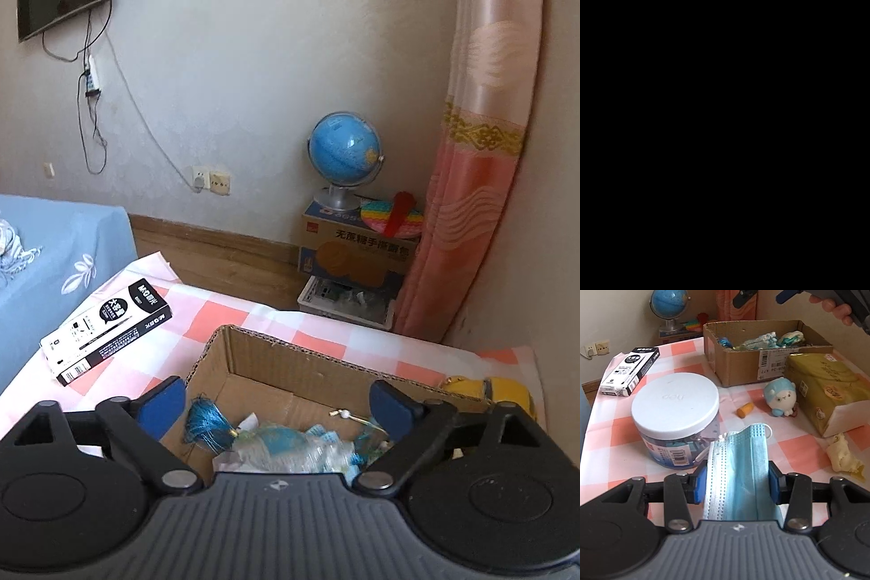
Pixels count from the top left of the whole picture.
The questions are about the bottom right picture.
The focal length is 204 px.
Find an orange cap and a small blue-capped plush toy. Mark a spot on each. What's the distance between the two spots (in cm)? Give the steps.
Orange cap: pixel (745, 410), depth ~ 28.3 cm
Small blue-capped plush toy: pixel (781, 399), depth ~ 27.3 cm
Offset across the image ~ 5.1 cm
Depth offset = 28.3 - 27.3 = 1.0 cm
Distance = sqrt(offset across the image**2 + depth offset**2) = sqrt(5.1**2 + 1.0**2) = 5.2 cm
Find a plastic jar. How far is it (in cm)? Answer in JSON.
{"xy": [675, 421], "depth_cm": 18.7}
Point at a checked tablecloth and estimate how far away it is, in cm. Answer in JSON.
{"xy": [795, 449], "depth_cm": 25.1}
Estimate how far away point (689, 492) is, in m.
0.097
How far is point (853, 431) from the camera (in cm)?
27.4
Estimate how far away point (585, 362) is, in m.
1.041
